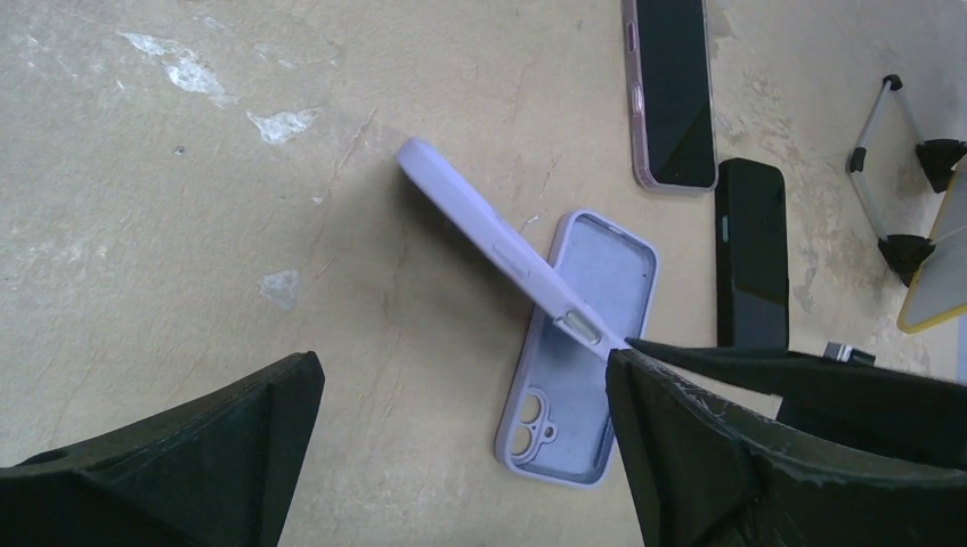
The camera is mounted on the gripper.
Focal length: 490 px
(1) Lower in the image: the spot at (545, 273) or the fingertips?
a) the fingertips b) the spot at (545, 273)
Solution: a)
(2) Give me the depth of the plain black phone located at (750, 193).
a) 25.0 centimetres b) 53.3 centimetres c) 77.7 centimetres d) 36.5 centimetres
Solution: d)
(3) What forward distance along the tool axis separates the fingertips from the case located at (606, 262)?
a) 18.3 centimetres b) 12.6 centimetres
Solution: b)
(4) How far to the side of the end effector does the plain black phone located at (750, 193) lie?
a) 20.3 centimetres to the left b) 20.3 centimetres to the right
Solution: b)
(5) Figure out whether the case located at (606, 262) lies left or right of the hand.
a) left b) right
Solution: b)
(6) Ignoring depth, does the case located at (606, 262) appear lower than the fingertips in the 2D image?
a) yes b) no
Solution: b)
